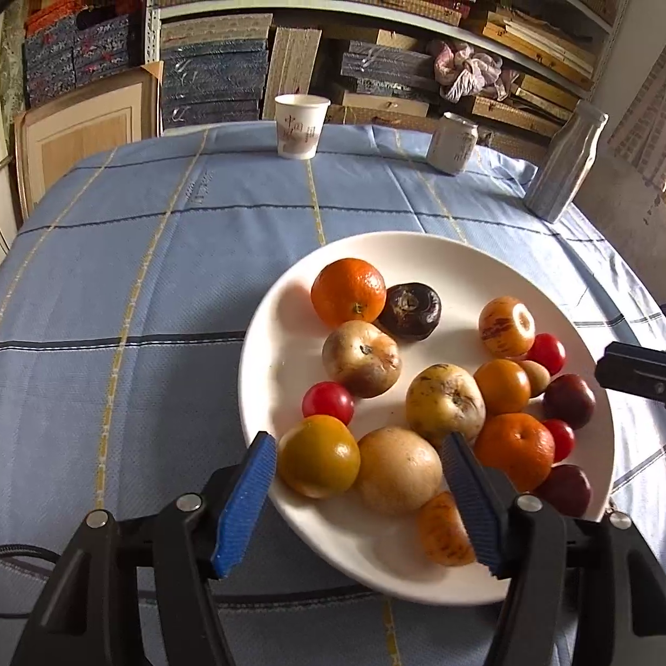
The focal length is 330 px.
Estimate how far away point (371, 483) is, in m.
0.145
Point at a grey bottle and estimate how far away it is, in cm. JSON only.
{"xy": [566, 162], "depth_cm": 35.7}
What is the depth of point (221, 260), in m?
0.253
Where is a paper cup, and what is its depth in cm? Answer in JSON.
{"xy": [301, 127], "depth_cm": 34.6}
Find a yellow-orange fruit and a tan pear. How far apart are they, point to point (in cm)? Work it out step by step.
Yellow-orange fruit: pixel (318, 456), depth ≈ 13.3 cm
Tan pear: pixel (399, 469), depth ≈ 14.4 cm
Difference in the image plane ≈ 3.7 cm
Depth difference = 14.4 - 13.3 = 1.1 cm
Total distance = √(difference in the image plane² + depth difference²) = √(3.7² + 1.1²) = 3.9 cm
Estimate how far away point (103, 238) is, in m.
0.244
